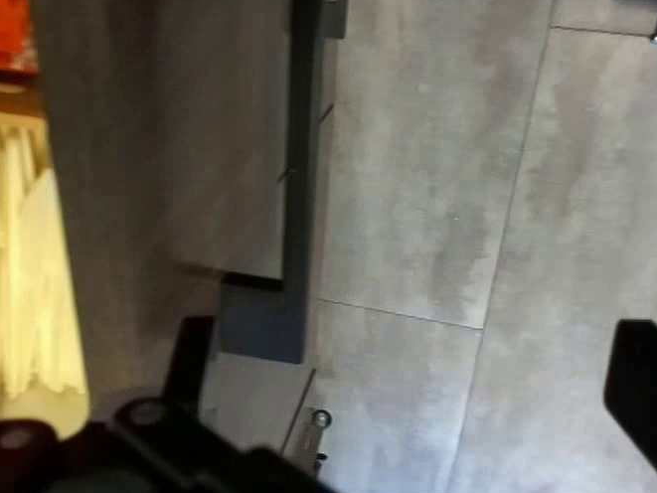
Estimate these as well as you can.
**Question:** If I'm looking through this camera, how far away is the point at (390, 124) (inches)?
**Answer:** 39.8 inches

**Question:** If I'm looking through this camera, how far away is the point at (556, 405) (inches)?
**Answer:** 46.2 inches

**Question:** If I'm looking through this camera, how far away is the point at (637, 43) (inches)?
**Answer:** 35.5 inches

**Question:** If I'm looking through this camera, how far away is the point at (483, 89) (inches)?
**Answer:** 38.0 inches

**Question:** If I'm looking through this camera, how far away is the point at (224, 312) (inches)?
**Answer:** 11.3 inches

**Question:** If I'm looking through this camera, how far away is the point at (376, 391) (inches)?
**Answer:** 49.0 inches

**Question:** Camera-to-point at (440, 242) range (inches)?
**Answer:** 42.4 inches

